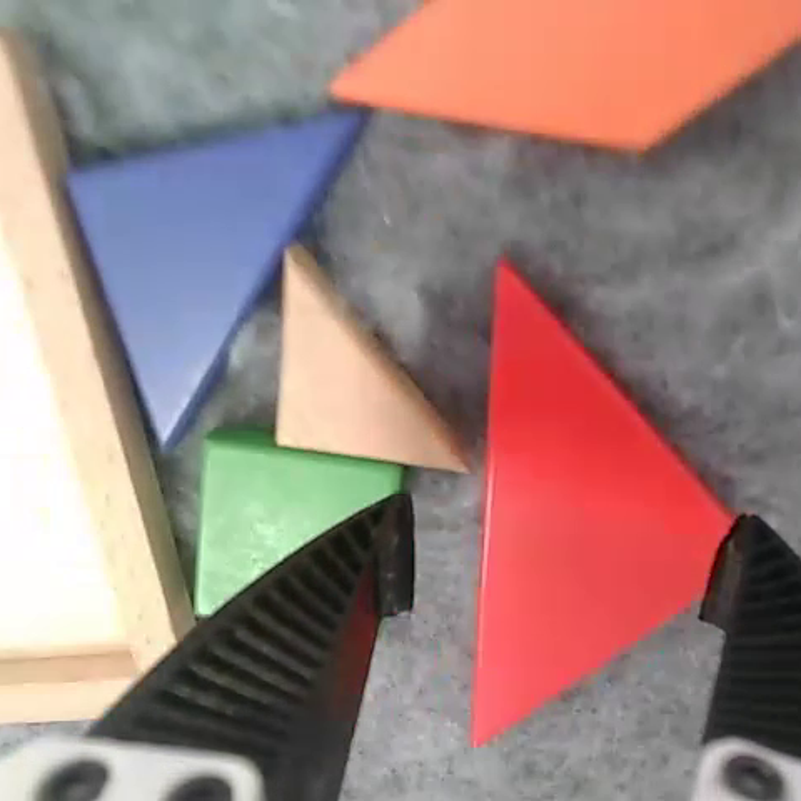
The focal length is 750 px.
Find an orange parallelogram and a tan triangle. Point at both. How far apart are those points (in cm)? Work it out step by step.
Orange parallelogram: at (584, 64), depth ≈ 11.2 cm
Tan triangle: at (342, 384), depth ≈ 12.9 cm
Offset in the image plane ≈ 6.1 cm
Depth offset = 12.9 - 11.2 = 1.7 cm
Straight-line distance = √(offset in the image plane² + depth offset²) = √(6.1² + 1.7²) = 6.3 cm
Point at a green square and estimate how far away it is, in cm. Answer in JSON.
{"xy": [276, 519], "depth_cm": 13.7}
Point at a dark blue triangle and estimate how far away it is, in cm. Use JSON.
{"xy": [192, 251], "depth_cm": 12.3}
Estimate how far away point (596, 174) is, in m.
0.123
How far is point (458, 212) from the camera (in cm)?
12.6
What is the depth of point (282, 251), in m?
0.123
